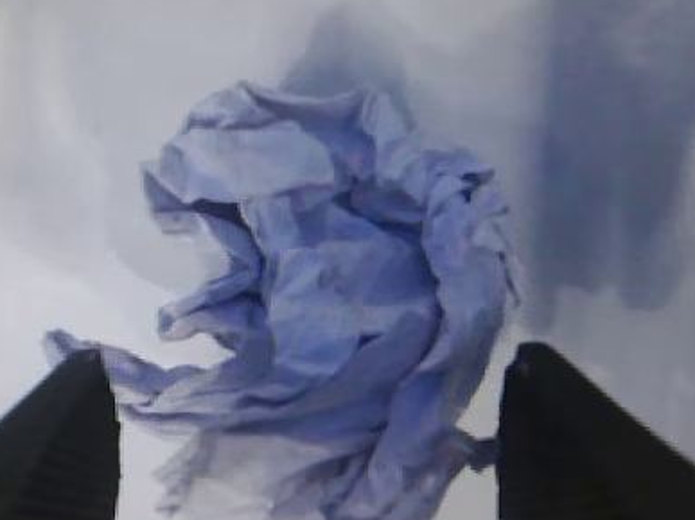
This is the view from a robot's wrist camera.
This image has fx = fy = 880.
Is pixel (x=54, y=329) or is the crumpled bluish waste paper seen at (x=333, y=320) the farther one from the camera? Pixel (x=54, y=329).
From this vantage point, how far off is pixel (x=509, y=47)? 0.141 m.
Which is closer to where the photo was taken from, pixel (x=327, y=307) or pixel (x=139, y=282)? Pixel (x=327, y=307).
